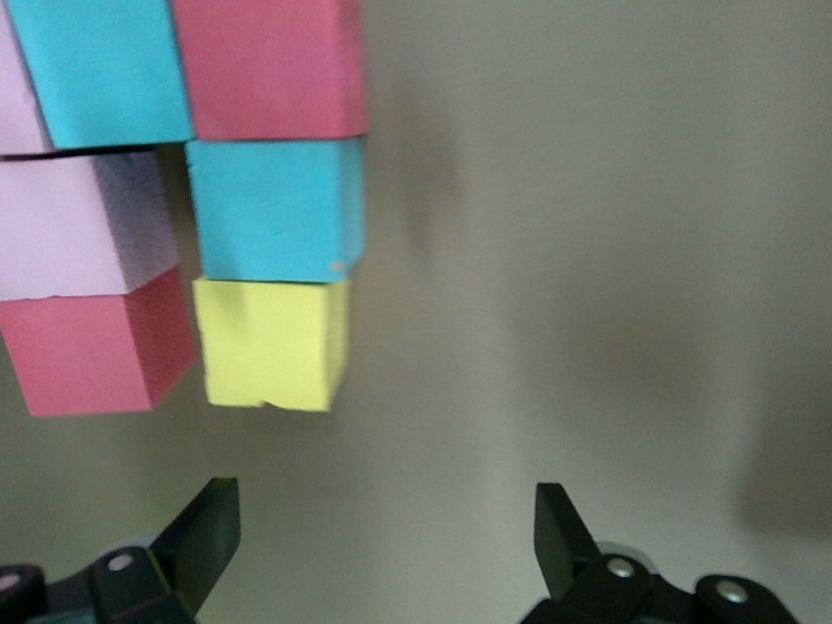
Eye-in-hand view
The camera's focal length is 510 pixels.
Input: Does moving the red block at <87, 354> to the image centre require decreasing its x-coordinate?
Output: no
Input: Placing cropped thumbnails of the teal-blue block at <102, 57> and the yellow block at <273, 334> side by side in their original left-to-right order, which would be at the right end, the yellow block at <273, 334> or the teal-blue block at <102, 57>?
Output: the yellow block
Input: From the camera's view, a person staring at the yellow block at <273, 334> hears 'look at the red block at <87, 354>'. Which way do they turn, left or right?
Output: left
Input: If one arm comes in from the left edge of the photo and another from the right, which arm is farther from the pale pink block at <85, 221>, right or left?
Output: right
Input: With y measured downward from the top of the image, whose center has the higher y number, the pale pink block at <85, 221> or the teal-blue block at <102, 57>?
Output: the pale pink block
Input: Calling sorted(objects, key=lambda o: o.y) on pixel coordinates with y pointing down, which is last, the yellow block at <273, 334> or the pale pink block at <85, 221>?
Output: the yellow block
